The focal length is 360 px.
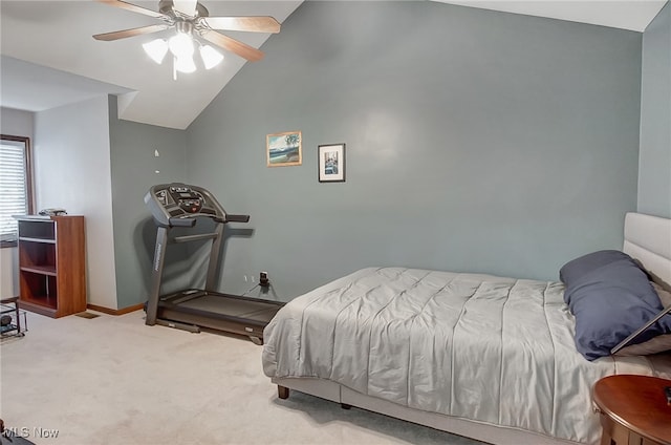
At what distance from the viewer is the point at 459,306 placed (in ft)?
7.37

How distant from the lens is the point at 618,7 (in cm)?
240

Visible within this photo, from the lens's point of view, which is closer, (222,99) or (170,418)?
(170,418)

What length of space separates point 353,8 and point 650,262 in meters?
3.28

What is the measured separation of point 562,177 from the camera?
2.93 metres

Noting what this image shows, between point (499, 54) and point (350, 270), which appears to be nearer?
point (499, 54)

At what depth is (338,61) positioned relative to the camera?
3770mm

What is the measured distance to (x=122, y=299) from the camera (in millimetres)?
4234

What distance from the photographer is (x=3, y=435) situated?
1.71 meters

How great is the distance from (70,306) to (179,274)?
1.20m

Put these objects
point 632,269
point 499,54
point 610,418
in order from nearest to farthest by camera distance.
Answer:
point 610,418
point 632,269
point 499,54

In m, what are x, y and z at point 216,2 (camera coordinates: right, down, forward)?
(-1.09, -2.01, 3.33)

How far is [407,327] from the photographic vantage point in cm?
198

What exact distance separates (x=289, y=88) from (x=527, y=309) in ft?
10.6

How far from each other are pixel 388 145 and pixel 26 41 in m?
3.14

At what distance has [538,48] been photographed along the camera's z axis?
9.67 feet

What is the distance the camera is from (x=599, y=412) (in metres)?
1.49

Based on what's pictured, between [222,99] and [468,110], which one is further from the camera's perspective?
[222,99]

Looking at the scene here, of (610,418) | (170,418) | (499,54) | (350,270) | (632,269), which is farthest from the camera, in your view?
(350,270)

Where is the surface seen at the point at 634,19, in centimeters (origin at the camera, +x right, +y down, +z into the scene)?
(205, -139, 249)

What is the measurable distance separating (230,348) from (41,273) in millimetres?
2767

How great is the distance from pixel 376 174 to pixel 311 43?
1.61m

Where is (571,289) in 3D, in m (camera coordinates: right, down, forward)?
(1.39, 0.39, 2.13)
